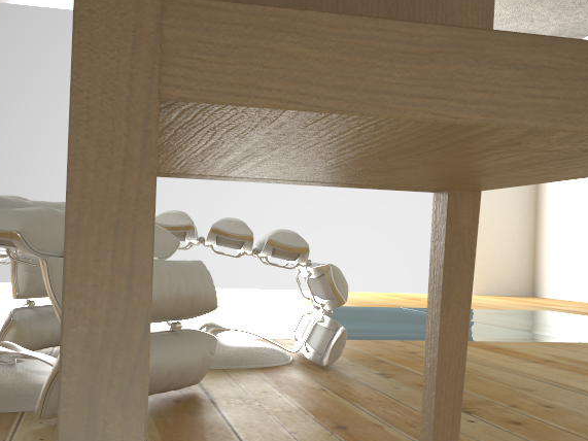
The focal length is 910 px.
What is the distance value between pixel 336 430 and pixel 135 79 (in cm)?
133

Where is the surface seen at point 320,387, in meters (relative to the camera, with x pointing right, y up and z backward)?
(0.07, -0.41, -2.22)

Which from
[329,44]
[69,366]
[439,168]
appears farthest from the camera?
[439,168]

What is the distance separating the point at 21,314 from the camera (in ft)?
8.49

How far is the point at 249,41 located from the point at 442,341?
525 millimetres

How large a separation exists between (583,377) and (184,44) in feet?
7.77

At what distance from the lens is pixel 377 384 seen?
230 centimetres

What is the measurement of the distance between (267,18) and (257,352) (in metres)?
2.26

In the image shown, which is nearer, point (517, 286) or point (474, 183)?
point (474, 183)

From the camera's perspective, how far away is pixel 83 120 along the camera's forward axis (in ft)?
1.38

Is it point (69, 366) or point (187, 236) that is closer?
point (69, 366)

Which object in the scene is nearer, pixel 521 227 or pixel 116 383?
pixel 116 383

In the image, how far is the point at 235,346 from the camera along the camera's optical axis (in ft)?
8.72

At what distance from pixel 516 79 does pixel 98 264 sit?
0.23 metres

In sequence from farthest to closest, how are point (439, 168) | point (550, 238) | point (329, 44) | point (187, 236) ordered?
point (550, 238)
point (187, 236)
point (439, 168)
point (329, 44)

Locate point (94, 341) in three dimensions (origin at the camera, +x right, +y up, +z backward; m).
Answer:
(-0.09, -0.06, -0.42)

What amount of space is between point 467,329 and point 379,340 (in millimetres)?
2700

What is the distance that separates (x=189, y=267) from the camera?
2012mm

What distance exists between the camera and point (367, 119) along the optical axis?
1.51 ft

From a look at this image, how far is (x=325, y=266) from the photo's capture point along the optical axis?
2.56m

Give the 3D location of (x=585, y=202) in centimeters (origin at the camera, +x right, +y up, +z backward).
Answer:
(267, 17, -823)

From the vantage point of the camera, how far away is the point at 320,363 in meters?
2.55

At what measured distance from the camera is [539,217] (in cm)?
911
